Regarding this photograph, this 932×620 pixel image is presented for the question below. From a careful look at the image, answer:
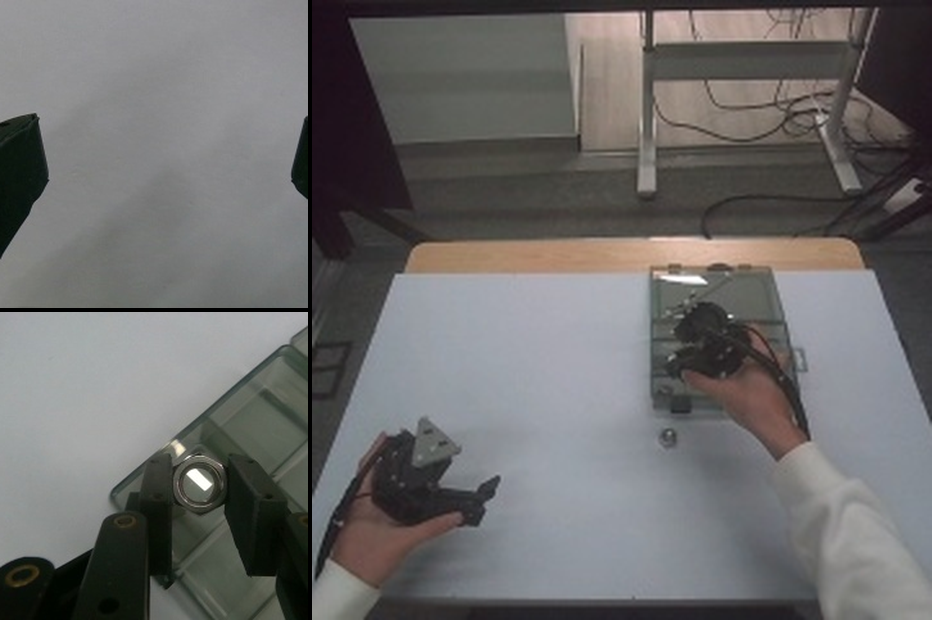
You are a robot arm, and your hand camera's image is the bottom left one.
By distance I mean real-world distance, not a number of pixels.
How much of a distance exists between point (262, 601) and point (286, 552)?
105 mm

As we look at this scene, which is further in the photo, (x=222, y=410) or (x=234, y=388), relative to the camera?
(x=222, y=410)

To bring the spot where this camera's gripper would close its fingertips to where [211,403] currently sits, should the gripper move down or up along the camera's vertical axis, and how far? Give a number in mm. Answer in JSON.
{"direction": "up", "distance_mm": 49}

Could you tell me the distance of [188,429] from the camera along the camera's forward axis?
5.94 inches

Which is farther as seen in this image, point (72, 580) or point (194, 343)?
point (194, 343)

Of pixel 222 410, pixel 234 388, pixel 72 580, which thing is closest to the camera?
pixel 72 580

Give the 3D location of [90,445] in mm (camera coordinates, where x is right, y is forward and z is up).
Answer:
(-42, 188, 14)

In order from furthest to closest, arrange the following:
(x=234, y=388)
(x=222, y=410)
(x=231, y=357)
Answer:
(x=231, y=357), (x=222, y=410), (x=234, y=388)

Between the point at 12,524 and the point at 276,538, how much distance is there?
16.0 cm

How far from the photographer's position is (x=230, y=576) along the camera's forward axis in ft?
0.519

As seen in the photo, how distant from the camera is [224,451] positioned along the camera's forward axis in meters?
0.173

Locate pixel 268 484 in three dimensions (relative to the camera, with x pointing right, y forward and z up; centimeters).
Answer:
(3.4, 8.1, -0.6)

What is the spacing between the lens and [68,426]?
0.193 metres

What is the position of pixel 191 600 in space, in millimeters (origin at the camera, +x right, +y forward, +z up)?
(22, 157, -76)

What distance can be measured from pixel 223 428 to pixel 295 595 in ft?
0.435

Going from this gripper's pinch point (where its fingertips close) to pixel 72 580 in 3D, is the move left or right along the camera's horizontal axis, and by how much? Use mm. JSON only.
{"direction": "left", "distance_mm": 36}

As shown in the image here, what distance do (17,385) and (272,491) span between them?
19.4 centimetres

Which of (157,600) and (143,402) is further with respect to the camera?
(143,402)

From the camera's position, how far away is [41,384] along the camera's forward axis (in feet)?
0.668

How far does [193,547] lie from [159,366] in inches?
4.98

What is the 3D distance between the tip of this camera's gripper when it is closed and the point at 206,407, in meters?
0.093

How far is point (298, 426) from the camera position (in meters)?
0.180

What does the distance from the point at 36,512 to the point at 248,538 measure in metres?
0.142

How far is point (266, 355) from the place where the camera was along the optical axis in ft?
0.644

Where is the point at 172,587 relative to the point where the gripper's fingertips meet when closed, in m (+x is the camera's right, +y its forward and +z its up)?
(-0.006, 0.048, -0.063)

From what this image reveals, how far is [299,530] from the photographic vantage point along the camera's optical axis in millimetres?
64

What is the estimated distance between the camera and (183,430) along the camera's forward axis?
0.497 feet
